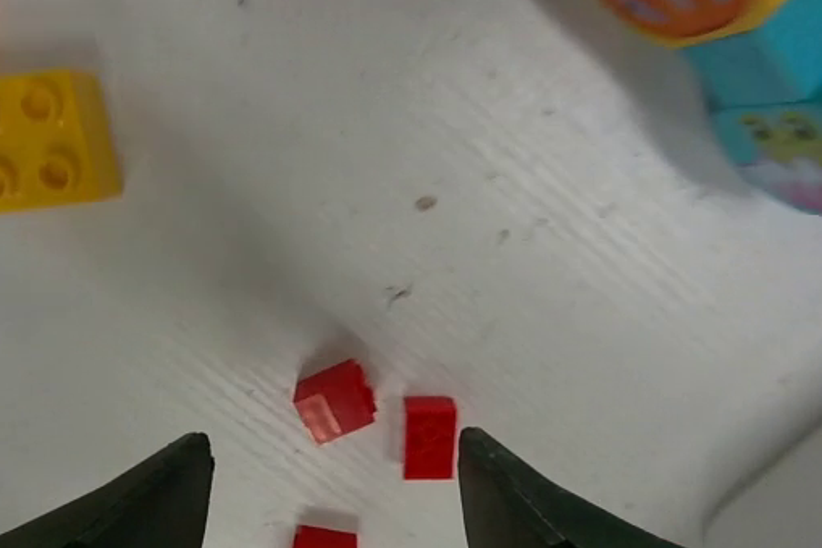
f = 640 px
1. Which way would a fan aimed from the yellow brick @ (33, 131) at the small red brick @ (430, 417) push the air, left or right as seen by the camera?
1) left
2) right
2
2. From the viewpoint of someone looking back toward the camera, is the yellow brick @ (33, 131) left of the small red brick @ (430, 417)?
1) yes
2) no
2
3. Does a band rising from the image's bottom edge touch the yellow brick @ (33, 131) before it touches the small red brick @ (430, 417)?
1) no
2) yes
1
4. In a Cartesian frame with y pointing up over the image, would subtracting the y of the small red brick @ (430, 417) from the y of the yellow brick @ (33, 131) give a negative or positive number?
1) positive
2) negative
1
